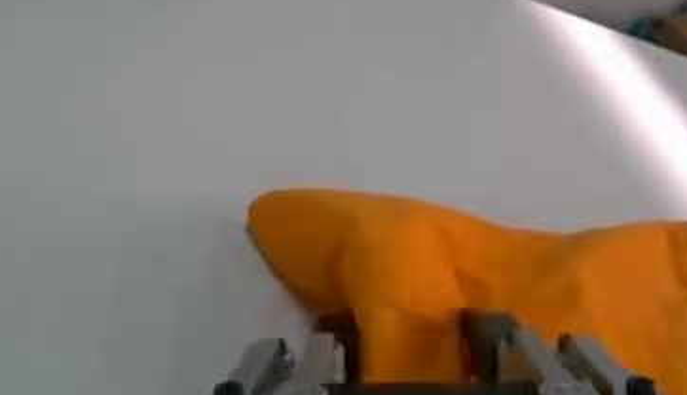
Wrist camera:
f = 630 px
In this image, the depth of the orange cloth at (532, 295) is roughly 26.6 cm.
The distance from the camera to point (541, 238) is 29.0 cm.
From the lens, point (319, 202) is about 26.8 cm away.
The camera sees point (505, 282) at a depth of 27.0 cm.
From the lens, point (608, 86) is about 55.1 cm away.
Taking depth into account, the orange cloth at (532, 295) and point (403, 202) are 6.9 cm apart.
